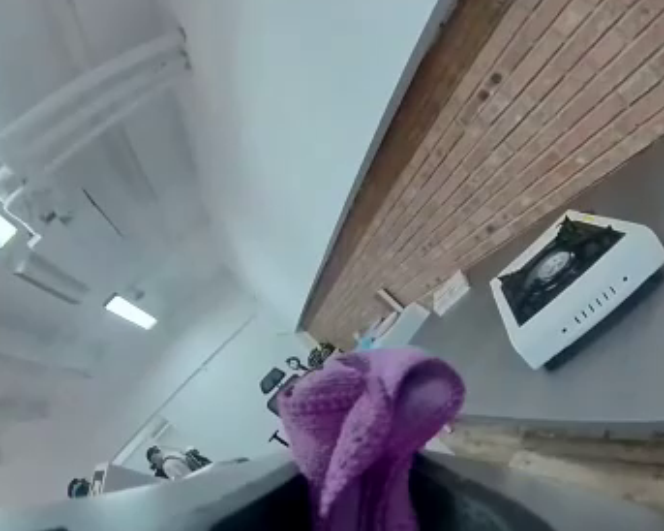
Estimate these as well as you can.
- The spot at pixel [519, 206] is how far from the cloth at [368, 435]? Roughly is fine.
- The Euclidean distance from the cloth at [368, 435] to the spot at pixel [519, 206] measures 46 inches.
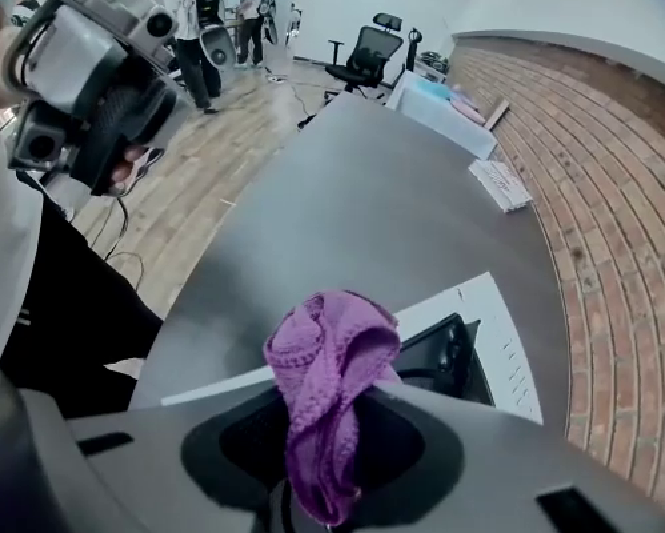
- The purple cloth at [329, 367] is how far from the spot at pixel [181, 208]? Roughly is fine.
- The Euclidean distance from the spot at pixel [181, 208] to the purple cloth at [329, 367] measures 57 inches.
